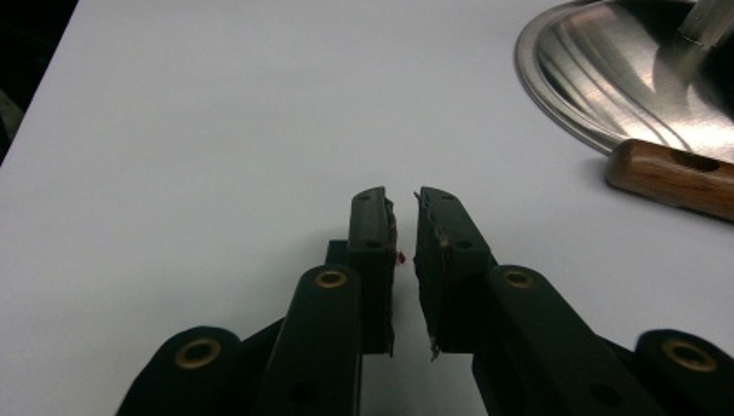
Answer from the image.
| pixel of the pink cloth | Pink cloth not visible |
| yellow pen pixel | Yellow pen not visible |
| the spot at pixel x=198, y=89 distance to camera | 0.19 m |
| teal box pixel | Not in view |
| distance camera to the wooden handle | 0.13 m |
